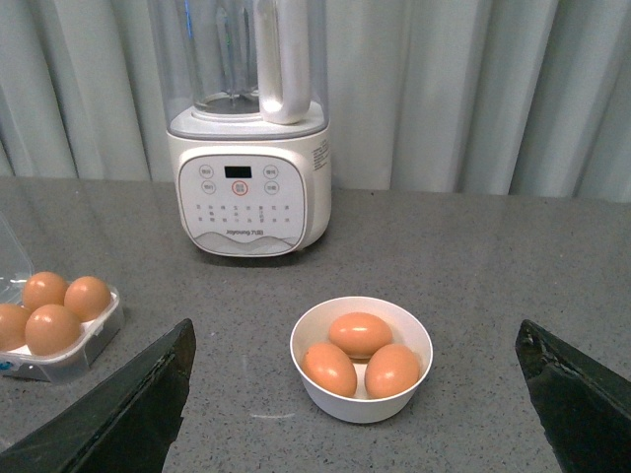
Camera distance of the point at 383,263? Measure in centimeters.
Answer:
It's roughly 51.0 centimeters from the lens.
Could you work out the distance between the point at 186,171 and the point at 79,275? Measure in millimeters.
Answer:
About 207 millimeters, straight-line.
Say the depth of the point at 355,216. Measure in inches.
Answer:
Around 24.7 inches.
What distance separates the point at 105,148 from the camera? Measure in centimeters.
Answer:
Depth: 72.1 centimeters.
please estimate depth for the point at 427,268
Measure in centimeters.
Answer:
Estimated at 50.1 centimeters.
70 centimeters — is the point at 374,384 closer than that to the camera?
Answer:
yep
